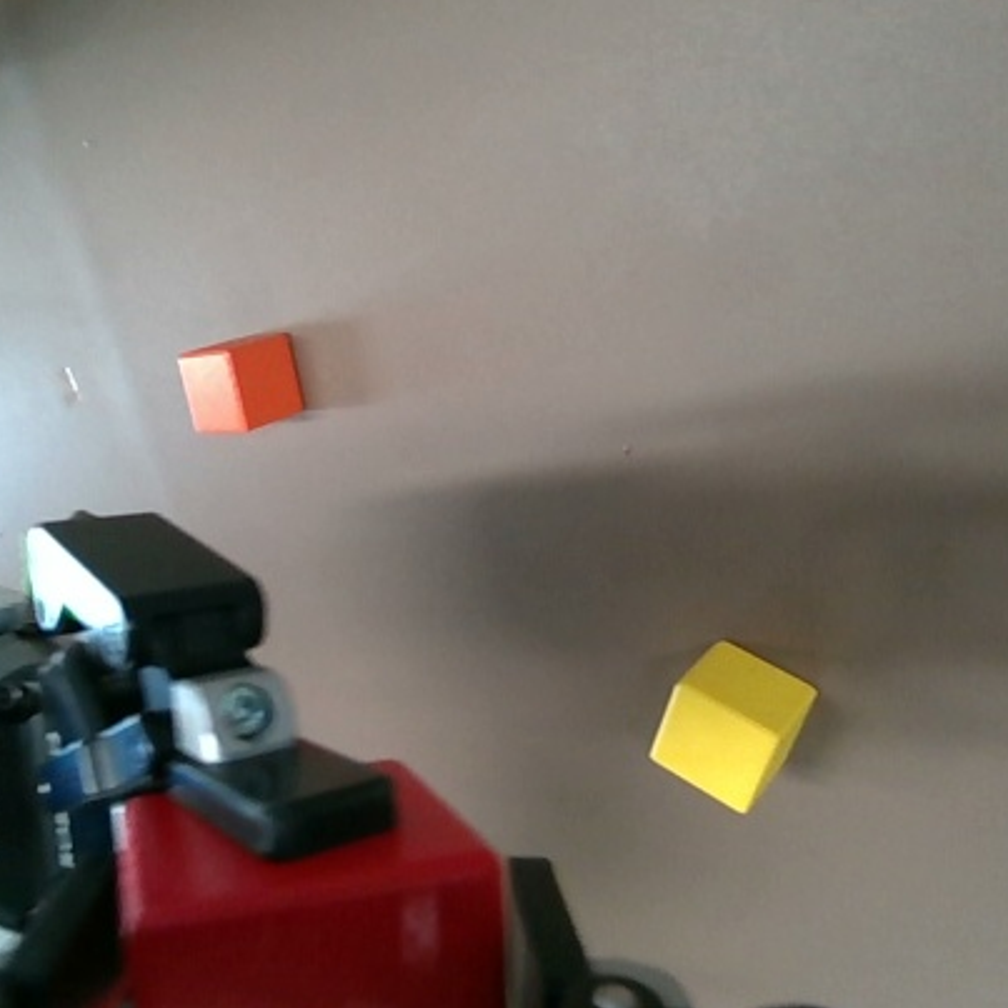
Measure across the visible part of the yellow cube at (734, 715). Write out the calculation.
True size ≈ 6.8 cm
Edges: (698, 788), (763, 658)
Apparent size = √((763 - 698)² + (788 - 658)²) = 145 px
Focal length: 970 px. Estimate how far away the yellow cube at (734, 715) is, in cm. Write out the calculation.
Distance = focal length · true size / apparent size = 970 · 6.8 / 145 = 45.5 cm
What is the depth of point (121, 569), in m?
0.188
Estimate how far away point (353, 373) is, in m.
0.571
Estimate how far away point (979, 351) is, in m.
0.356
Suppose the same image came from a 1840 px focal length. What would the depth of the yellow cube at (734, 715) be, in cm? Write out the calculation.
Distance = focal length · true size / apparent size = 1840 · 6.8 / 145 = 86.3 cm
